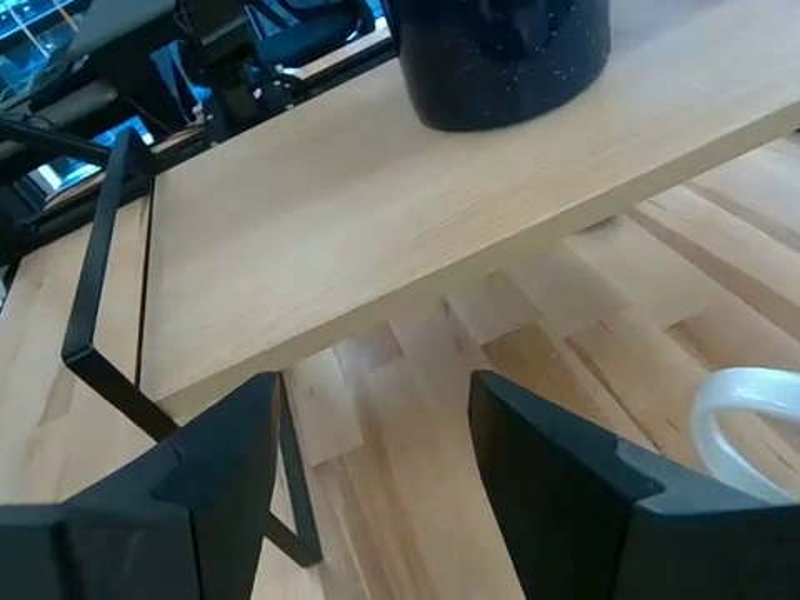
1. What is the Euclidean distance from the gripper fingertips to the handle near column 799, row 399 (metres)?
Roughly 0.133 m.
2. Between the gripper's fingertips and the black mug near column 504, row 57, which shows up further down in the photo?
The gripper's fingertips are further down in the photo.
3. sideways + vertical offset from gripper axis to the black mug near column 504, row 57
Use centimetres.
It's 5.7 cm to the right and 7.1 cm up in the gripper's frame.
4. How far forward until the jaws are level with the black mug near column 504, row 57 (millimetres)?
134 mm more.
